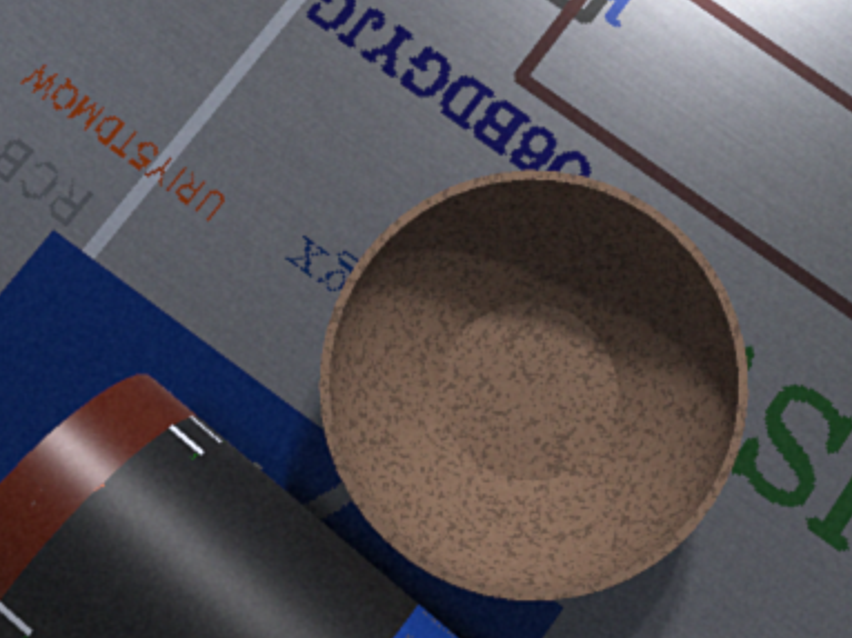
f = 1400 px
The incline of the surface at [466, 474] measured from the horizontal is 35°.
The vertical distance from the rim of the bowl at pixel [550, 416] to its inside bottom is 3.1 cm.
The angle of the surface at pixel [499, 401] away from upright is 90°.
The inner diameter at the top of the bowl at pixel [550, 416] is 9.5 cm.
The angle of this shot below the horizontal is 82°.
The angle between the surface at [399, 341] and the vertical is 48°.
